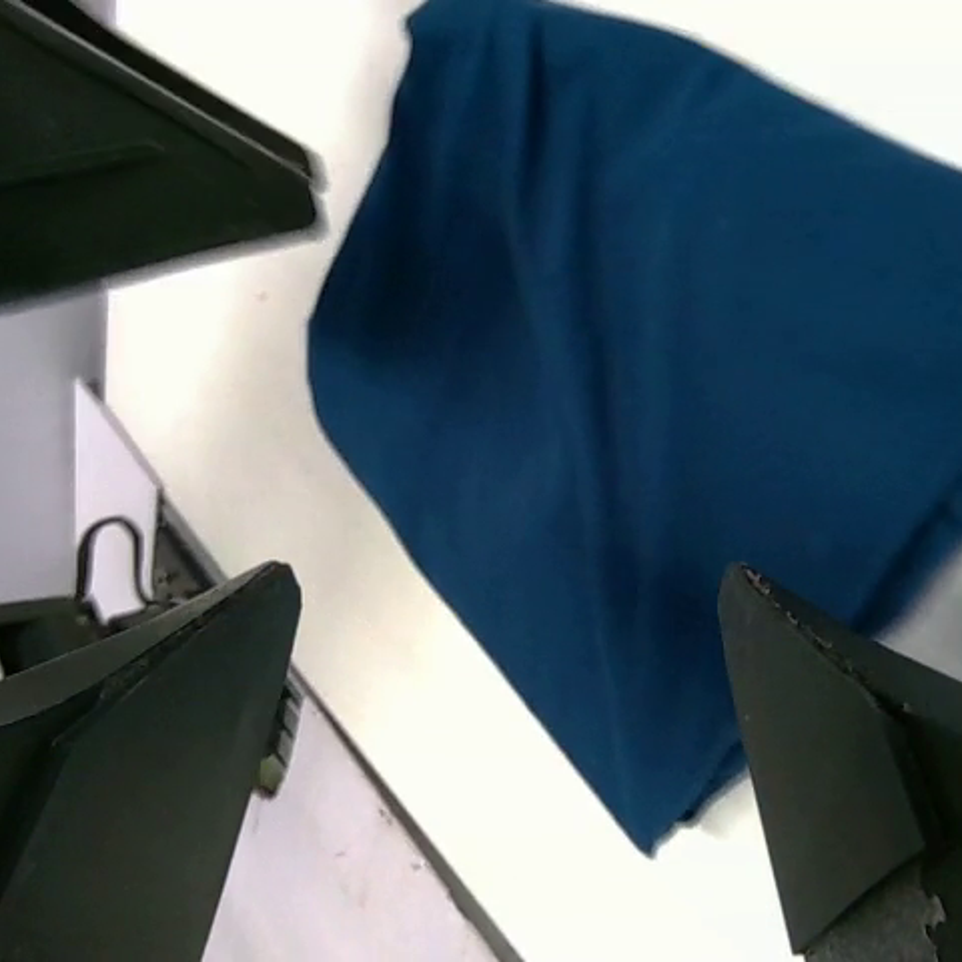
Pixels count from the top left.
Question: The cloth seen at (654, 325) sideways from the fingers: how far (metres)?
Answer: 0.041 m right.

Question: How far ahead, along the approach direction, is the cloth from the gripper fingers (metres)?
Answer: 0.119 m.

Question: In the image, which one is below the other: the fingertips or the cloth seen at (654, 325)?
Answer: The fingertips.

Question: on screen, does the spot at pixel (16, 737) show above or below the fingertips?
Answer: Below.

